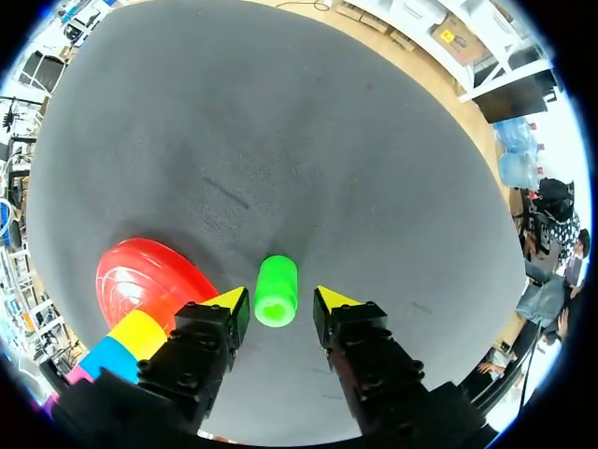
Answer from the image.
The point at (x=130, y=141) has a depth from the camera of 0.13 m.
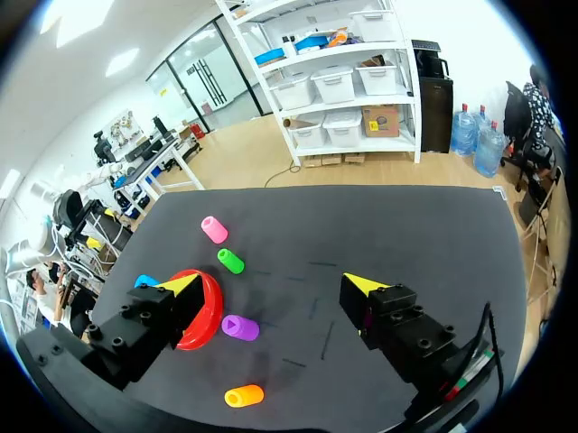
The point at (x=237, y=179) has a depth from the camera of 2.03 m.
